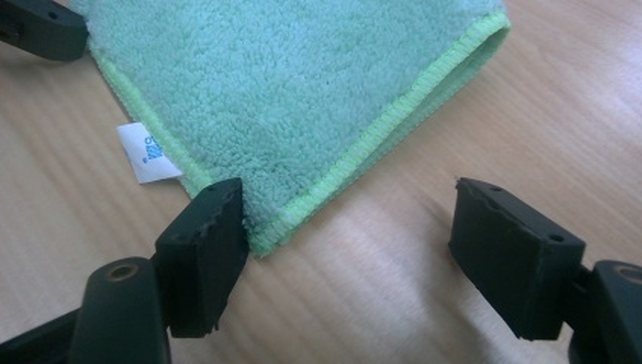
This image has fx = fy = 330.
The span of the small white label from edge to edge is 1 centimetre.
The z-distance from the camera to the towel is 11 centimetres.
